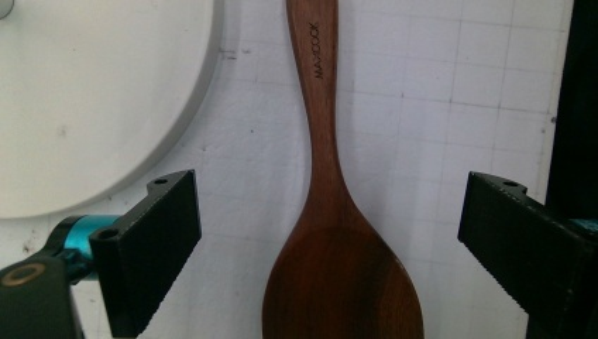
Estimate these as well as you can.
1. The spoon seen at <332, 233>: how much farther than the point at <153, 240>?
~6.4 cm
2. The point at <315, 64>: how much farther than the point at <153, 246>?
~6.3 cm
3. How far is the point at <490, 23> from where the picture was taken?
~14.6 cm
4. Estimate the true distance between the point at <490, 23> and the spoon seen at <332, 233>.
~12.6 cm
5. Give the 3D distance separating the point at <153, 246> and the point at <312, 262>.
~8.1 cm
6. Checking: how far is the point at <117, 67> from my camera right now?
~14.2 cm
7. Compute the depth of the point at <35, 187> in camera coordinates.
~14.5 cm
8. Next, the distance between the point at <117, 67> and the point at <153, 240>.
~10.7 cm
